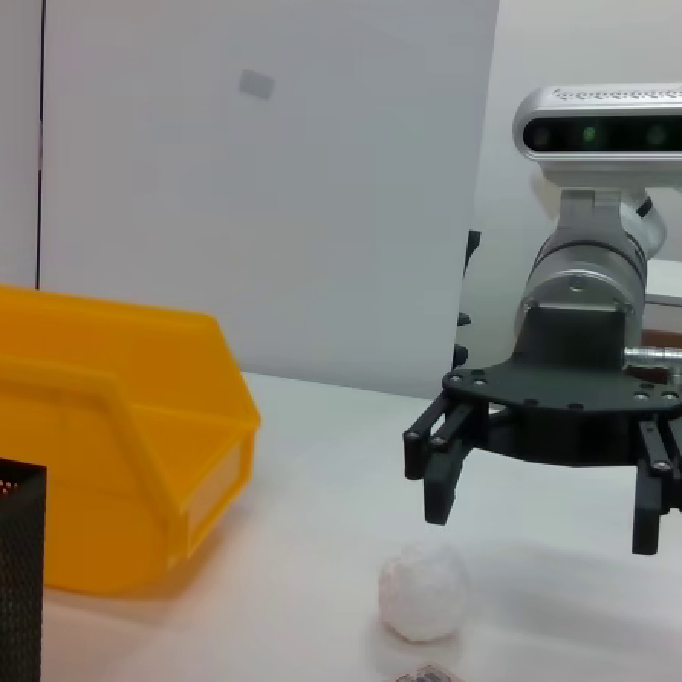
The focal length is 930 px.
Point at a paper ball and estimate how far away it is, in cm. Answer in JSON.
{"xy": [424, 591], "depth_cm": 46.9}
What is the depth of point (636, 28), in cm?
229.1
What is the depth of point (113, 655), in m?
0.424
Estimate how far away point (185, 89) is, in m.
0.841
